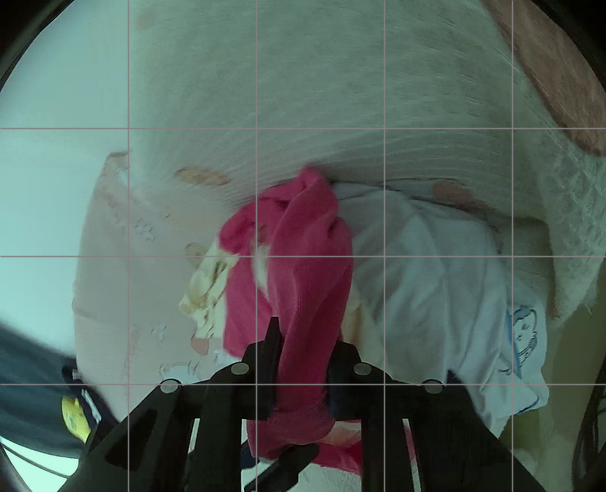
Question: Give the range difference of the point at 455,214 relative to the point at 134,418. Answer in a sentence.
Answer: Taking the point at 134,418 as the reference, the point at 455,214 is farther away by 8.7 centimetres.

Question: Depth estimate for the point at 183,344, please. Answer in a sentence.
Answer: Relative to the camera, the point at 183,344 sits at a depth of 44.5 centimetres.

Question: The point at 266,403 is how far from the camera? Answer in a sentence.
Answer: The z-distance from the camera to the point at 266,403 is 6.5 centimetres.

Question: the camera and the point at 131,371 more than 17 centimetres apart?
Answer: Yes

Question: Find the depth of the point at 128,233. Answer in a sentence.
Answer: Looking through the camera, the point at 128,233 is about 40.9 centimetres away.

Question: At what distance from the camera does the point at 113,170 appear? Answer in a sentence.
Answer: Looking through the camera, the point at 113,170 is about 37.1 centimetres away.

